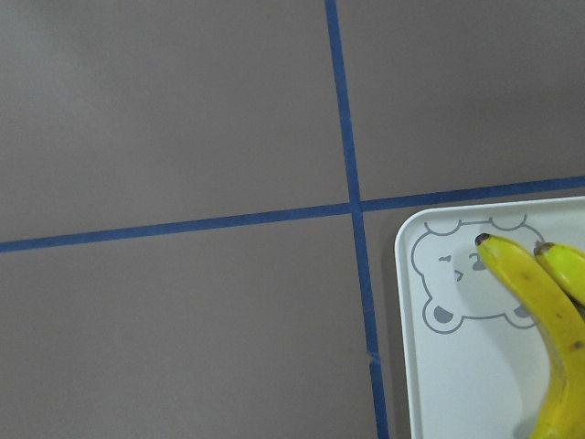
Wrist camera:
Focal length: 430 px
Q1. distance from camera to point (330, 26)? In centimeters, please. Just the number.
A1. 38.0

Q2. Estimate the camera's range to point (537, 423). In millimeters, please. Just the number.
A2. 351

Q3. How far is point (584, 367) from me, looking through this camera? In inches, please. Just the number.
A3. 13.0

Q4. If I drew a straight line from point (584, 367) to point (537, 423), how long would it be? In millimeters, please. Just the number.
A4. 63

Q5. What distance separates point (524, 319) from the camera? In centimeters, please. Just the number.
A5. 36.5

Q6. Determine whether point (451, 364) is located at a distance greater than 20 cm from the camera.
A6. Yep.

